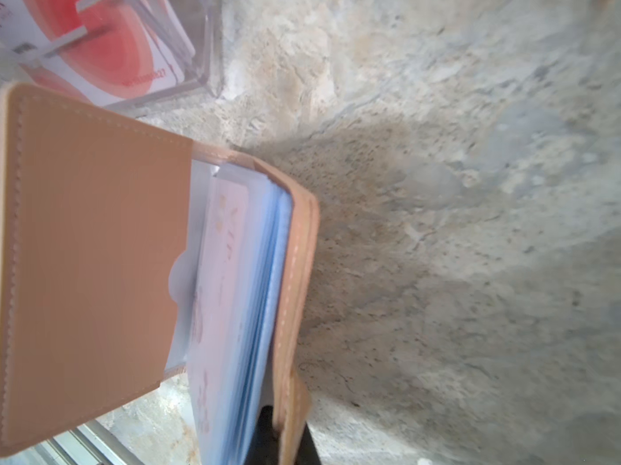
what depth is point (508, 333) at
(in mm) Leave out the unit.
100

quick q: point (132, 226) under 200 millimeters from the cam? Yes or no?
Yes

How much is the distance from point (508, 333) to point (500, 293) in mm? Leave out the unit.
12

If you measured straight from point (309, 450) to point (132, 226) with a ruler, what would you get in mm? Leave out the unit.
80

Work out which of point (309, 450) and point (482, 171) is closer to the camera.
point (309, 450)

